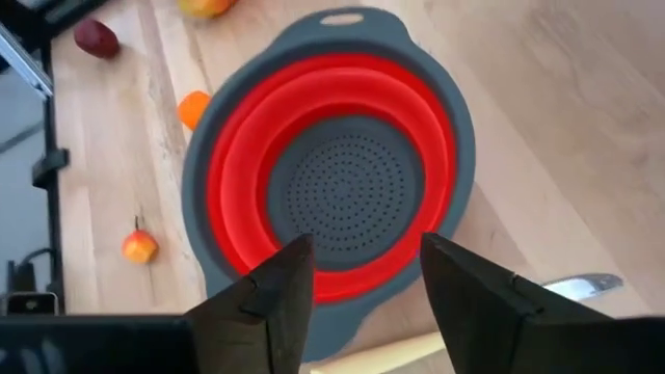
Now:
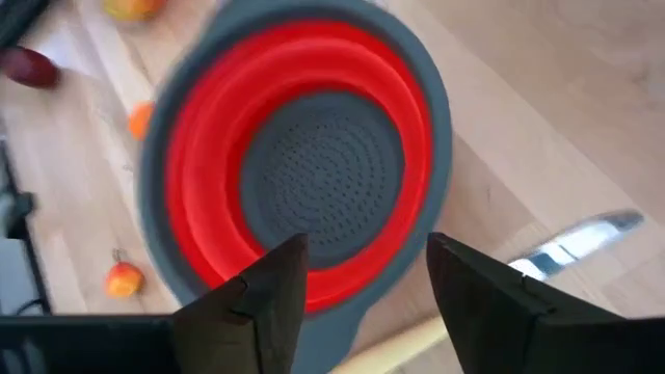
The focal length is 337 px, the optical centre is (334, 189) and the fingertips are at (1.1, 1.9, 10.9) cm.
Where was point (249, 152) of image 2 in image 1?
[283, 155]
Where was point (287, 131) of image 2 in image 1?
[320, 143]
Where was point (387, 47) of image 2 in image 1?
[427, 89]
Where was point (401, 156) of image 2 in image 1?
[421, 183]
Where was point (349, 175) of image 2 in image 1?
[370, 192]
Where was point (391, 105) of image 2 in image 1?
[420, 138]
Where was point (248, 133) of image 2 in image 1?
[286, 138]
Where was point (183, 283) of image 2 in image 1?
[213, 262]
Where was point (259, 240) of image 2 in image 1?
[278, 236]
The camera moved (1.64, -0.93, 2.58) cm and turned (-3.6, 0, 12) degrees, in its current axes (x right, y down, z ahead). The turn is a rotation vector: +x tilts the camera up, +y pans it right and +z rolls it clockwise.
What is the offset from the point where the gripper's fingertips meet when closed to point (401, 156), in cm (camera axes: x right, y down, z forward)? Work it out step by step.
Match in image 1: (421, 183)
Lens distortion: small
Corrected for the turn = (421, 183) rotated by (3.6, 0, -12) degrees = (416, 144)
Disparity in x = 416 − 401 = 15 px
Pixels from centre = 416 − 334 = 82 px
Depth = (focal length × move right − pixels from centre × move ahead) ÷ disparity = (337 × 1.64 − 82 × 2.58) ÷ 15 = (552.68 − 211.56) ÷ 15 = 341.12 ÷ 15 = 22.7 cm
Right of the camera = (x − centre x) × depth ÷ focal length = (401 − 334) × 22.7 ÷ 337 = 4.5 cm
Down from the camera = (y − centre y) × depth ÷ focal length = (156 − 189) × 22.7 ÷ 337 = -2.2 cm
From the fingertips = (right, down, depth) − fingertips = (4.5, -2.2, 22.7) − (1.1, 1.9, 10.9) = (3.4, -4.1, 11.8) cm
Would closing now pinch that exact spot? no
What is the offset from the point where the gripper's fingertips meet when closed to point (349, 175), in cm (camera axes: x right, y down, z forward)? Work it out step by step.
Match in image 1: (370, 192)
Lens distortion: small
Corrected for the turn = (370, 192) rotated by (3.6, 0, -12) degrees = (368, 163)
Disparity in x = 368 − 349 = 19 px
Pixels from centre = 368 − 334 = 34 px
Depth = (focal length × move right − pixels from centre × move ahead) ÷ disparity = (337 × 1.64 − 34 × 2.58) ÷ 19 = (552.68 − 87.72) ÷ 19 = 464.96 ÷ 19 = 24.5 cm
Right of the camera = (x − centre x) × depth ÷ focal length = (349 − 334) × 24.5 ÷ 337 = 1.1 cm
Down from the camera = (y − centre y) × depth ÷ focal length = (175 − 189) × 24.5 ÷ 337 = -1.0 cm
From the fingertips = (right, down, depth) − fingertips = (1.1, -1.0, 24.5) − (1.1, 1.9, 10.9) = (0.0, -2.9, 13.6) cm
Would closing now pinch that exact spot? no
